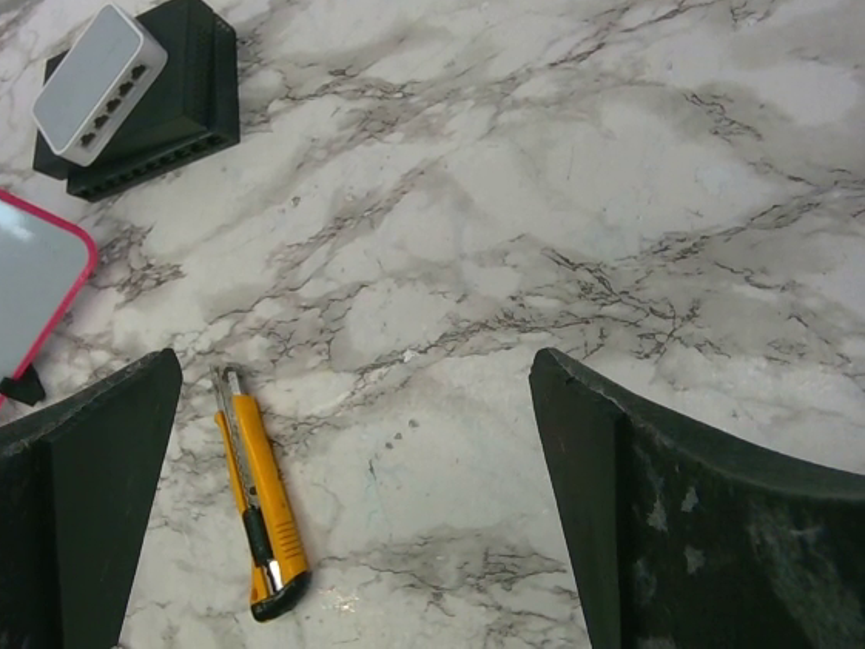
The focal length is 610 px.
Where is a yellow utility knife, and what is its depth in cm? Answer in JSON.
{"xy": [281, 572], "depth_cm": 33.0}
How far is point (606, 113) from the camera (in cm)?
31.7
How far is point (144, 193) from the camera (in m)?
0.477
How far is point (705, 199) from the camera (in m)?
0.286
